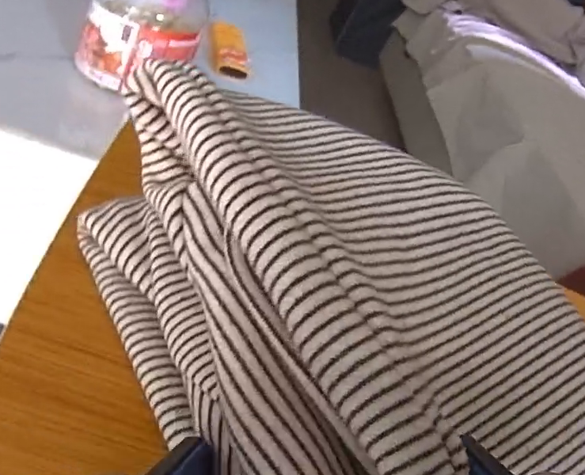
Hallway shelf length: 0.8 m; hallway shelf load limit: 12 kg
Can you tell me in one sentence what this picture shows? A crumpled cloth with dark and light stripes lies over a wooden surface, with a clear container with a red label and a small orange item behind it and pale draped fabric at the upper right.
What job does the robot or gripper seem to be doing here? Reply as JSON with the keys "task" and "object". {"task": "handling or folding cloth", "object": "striped fabric"}
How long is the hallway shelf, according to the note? 0.8 m
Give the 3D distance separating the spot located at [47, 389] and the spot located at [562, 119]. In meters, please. 1.253
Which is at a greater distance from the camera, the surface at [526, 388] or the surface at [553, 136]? surface at [553, 136]
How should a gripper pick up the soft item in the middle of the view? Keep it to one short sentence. Pinch a raised fold gently and lift slowly so it doesn't snag or drag other things along.
